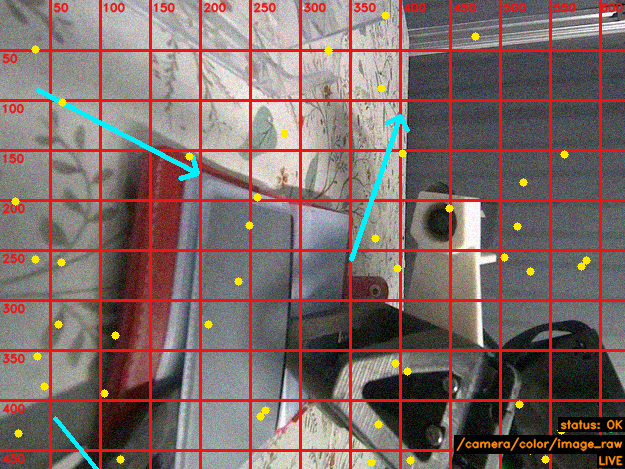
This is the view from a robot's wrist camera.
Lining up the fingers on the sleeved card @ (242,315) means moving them 3.7 cm to the left and 0.5 cm up.
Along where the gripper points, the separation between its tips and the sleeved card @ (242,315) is 2.9 cm.
